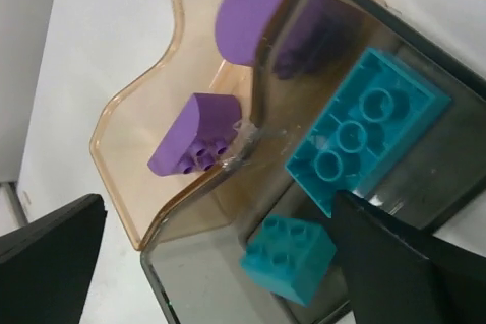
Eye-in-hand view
(1) Viewed in portrait after a clockwise quarter-turn, does the long teal lego at pixel (362, 130) lie toward the bottom or top?
A) top
B) bottom
Solution: B
(2) Which side of centre would the long teal lego at pixel (362, 130) appear on in a copy of this photo wrongly mirrored left-to-right once, right or left?
A) left
B) right
Solution: A
